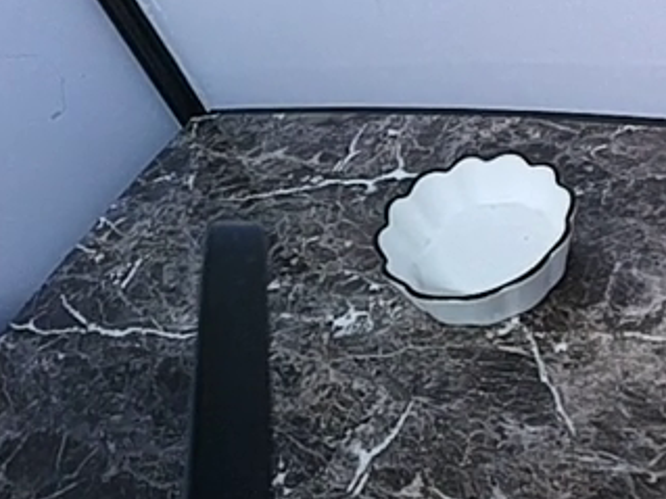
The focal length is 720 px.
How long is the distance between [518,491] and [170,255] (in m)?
0.419

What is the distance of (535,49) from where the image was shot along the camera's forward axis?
59.0cm

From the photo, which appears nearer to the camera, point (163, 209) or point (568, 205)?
point (568, 205)

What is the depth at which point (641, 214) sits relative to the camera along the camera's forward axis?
477 millimetres

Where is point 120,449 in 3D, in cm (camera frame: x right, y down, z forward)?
(-16.0, 15.2, 51.2)

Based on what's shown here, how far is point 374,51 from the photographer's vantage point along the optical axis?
694mm

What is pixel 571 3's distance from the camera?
21.13 inches

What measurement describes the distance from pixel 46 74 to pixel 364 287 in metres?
0.486

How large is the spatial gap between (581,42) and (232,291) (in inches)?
21.67

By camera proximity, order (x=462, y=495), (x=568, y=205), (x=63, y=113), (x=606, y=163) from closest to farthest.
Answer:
(x=462, y=495) < (x=568, y=205) < (x=606, y=163) < (x=63, y=113)

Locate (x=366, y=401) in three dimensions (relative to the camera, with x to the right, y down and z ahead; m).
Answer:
(0.022, 0.099, 0.459)

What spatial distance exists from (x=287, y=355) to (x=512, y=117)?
0.959 ft

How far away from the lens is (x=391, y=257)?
49.0cm

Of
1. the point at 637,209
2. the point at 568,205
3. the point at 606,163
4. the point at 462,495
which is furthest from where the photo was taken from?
the point at 606,163

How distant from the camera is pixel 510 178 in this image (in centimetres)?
50.7

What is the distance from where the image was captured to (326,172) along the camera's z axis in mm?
670

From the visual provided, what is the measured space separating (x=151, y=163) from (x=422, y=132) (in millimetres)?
353

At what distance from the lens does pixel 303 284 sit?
1.860ft

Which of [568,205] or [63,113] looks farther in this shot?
[63,113]

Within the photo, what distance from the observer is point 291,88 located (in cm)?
80.4

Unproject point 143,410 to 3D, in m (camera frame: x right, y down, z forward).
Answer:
(-0.147, 0.125, 0.535)

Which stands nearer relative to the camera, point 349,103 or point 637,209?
point 637,209

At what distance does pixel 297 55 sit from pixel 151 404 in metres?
0.411
